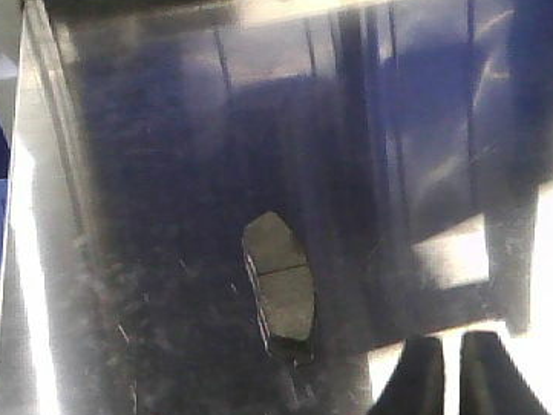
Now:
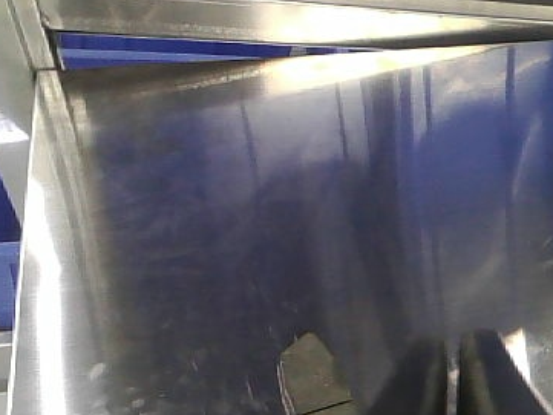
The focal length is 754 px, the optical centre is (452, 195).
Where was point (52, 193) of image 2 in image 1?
[37, 101]
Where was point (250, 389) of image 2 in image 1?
[217, 256]
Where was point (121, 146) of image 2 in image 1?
[102, 62]
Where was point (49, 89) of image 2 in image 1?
[35, 15]
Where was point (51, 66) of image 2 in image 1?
out of view
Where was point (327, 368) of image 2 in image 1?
[285, 239]
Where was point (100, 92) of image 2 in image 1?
[82, 17]
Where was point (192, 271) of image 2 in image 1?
[166, 164]
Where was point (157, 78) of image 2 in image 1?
[134, 7]
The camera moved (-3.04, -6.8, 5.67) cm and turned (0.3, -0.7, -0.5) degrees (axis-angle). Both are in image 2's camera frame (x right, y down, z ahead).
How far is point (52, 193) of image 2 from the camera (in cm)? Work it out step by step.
In image 1: (37, 101)
Lens distortion: small
Without the rotation = (37, 101) rotated by (-0.3, 0.7, 0.5) degrees = (50, 102)
Parallax in y = 102 - 193 = -91 px
Pixels from centre = 102 - 195 = -93 px
Depth = (focal length × move down - pixels from centre × move ahead) / parallax = (754 × (-6.8) - (-93) × 5.67) / (-91) = (-5127.2 - (-527.31)) / (-91) = -4599.89 / (-91) = 50.5 cm
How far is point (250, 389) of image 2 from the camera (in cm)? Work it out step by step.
In image 1: (217, 256)
Lens distortion: small
Without the rotation = (217, 256) rotated by (-0.3, 0.7, 0.5) degrees = (226, 258)
Parallax in y = 258 - 389 = -131 px
Pixels from centre = 258 - 195 = 63 px
Depth = (focal length × move down - pixels from centre × move ahead) / parallax = (754 × (-6.8) - 63 × 5.67) / (-131) = (-5127.2 - 357.21) / (-131) = -5484.41 / (-131) = 41.9 cm
